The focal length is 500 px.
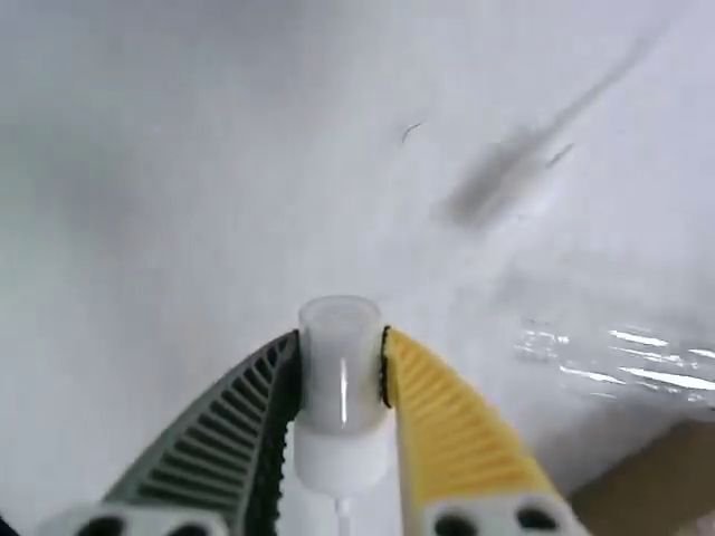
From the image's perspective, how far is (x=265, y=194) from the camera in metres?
0.219

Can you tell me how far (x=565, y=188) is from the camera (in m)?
0.228

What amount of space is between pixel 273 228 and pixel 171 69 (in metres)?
0.076

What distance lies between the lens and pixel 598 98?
0.221 meters

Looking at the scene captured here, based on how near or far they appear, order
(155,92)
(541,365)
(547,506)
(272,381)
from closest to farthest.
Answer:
1. (547,506)
2. (272,381)
3. (155,92)
4. (541,365)

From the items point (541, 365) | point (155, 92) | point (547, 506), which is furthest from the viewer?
point (541, 365)

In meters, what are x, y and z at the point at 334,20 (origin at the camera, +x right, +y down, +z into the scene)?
(-0.010, -0.102, 0.207)

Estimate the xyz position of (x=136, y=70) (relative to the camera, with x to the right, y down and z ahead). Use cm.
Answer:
(-9.0, -8.0, 20.6)

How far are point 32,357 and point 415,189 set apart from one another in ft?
0.606

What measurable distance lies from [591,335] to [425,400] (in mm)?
167

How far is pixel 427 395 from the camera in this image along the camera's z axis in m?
0.109

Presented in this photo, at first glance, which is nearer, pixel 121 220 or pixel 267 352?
pixel 267 352

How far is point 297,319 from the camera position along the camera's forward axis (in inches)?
9.06

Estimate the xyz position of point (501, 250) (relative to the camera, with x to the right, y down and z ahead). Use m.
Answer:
(0.065, -0.008, 0.232)

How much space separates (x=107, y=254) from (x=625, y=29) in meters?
0.242

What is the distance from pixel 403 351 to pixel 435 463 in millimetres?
38

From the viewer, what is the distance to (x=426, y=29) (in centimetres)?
21.0

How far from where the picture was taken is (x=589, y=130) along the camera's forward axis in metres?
0.224

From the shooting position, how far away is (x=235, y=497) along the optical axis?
80mm

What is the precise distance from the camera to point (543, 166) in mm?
226

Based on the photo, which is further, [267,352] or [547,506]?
[267,352]

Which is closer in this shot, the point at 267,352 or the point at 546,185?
the point at 267,352

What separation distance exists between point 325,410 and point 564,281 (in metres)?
0.157
